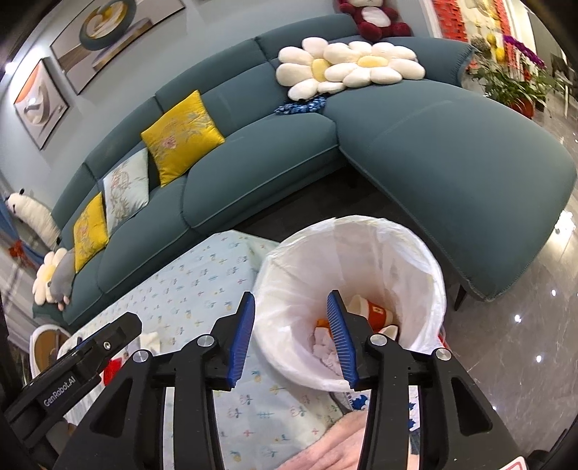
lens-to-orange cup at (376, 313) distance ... 41.3 centimetres
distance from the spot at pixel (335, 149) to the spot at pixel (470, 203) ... 57.0 centimetres
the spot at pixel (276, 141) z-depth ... 80.1 centimetres
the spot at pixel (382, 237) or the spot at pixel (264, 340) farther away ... The spot at pixel (382, 237)
